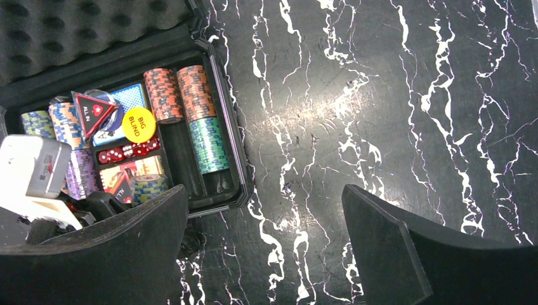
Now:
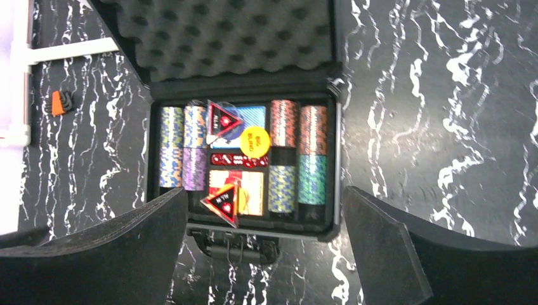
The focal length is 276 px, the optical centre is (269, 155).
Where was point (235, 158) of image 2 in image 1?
[124, 149]
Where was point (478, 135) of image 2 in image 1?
[357, 56]
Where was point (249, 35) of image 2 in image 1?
[86, 1]
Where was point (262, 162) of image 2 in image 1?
[154, 145]
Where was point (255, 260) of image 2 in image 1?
[180, 254]
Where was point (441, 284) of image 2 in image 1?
on the gripper
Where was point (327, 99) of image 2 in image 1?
[201, 56]
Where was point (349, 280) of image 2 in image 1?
[280, 241]
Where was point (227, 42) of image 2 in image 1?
[65, 16]
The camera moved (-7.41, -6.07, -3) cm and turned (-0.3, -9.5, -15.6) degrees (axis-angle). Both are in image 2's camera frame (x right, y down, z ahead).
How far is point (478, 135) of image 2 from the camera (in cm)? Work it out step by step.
In image 1: (357, 56)
Lens distortion: small
Without the rotation = (357, 56) rotated by (0.3, 9.5, 15.6) degrees = (437, 83)
Parallax in y = 83 - 135 = -52 px
Pixels from centre = 83 - 155 = -72 px
Depth = (focal length · move down - pixels from centre · move ahead) / parallax = (276 · (-6.07) - (-72) · (-3)) / (-52) = (-1675.32 - 216) / (-52) = -1891.32 / (-52) = 36.4 cm
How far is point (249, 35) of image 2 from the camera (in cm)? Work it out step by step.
In image 1: (86, 1)
Lens distortion: small
Without the rotation = (86, 1) rotated by (0.3, 9.5, 15.6) degrees = (188, -24)
Parallax in x = 188 - 249 = -61 px
Pixels from centre = 188 - 269 = -81 px
Depth = (focal length · move right - pixels from centre · move ahead) / parallax = (276 · (-7.41) - (-81) · (-3)) / (-61) = (-2045.16 - 243) / (-61) = -2288.16 / (-61) = 37.5 cm
